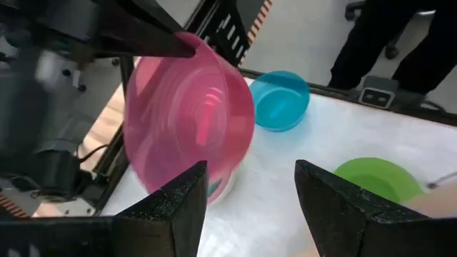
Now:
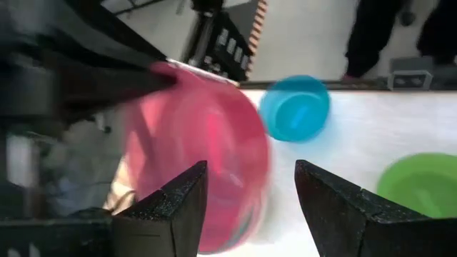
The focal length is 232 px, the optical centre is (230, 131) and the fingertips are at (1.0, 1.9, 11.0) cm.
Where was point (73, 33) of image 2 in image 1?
out of view
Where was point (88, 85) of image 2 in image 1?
[122, 27]
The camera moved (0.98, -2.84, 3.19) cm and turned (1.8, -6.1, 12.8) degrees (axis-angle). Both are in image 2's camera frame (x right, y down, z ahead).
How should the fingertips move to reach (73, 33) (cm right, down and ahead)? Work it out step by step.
In image 1: out of view, so can't triangulate
Depth by eye ≈ 11.7 cm
Right of the camera = (x - centre x) · depth / focal length = (73 - 230) · 11.7 / 232 = -7.9 cm
Down from the camera = (y - centre y) · depth / focal length = (33 - 131) · 11.7 / 232 = -4.9 cm
From the fingertips = (right, down, depth) - fingertips = (-7.9, -4.9, 11.7) - (1.0, 1.9, 11.0) = (-8.9, -6.8, 0.7) cm
Would closing now pinch that exact spot? no
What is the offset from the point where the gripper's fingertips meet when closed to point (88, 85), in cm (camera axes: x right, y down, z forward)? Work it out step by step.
In image 1: (122, 27)
Lens distortion: small
With the camera's turn undone = (122, 27) rotated by (-1.8, 6.1, -12.8) degrees = (134, 62)
Shift in x = 134 - 88 = 46 px
Pixels from centre = 134 - 230 = -96 px
Depth = (focal length · move right - pixels from centre · move ahead) / shift = (232 · 0.98 - (-96) · 3.19) / 46 = (227.36 - (-306.24)) / 46 = 533.6 / 46 = 11.6 cm
Right of the camera = (x - centre x) · depth / focal length = (88 - 230) · 11.6 / 232 = -7.1 cm
Down from the camera = (y - centre y) · depth / focal length = (85 - 131) · 11.6 / 232 = -2.3 cm
From the fingertips = (right, down, depth) - fingertips = (-7.1, -2.3, 11.6) - (1.0, 1.9, 11.0) = (-8.1, -4.2, 0.6) cm
Would closing now pinch that exact spot? no
